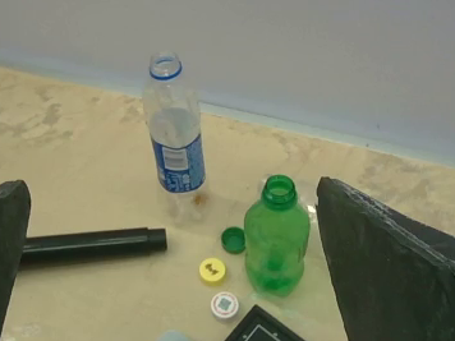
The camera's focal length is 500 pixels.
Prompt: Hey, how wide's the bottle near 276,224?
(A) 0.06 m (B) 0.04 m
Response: (A) 0.06 m

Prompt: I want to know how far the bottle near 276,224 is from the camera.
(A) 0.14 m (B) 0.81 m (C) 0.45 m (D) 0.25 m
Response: (C) 0.45 m

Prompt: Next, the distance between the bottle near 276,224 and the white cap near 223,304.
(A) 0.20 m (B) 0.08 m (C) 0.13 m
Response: (C) 0.13 m

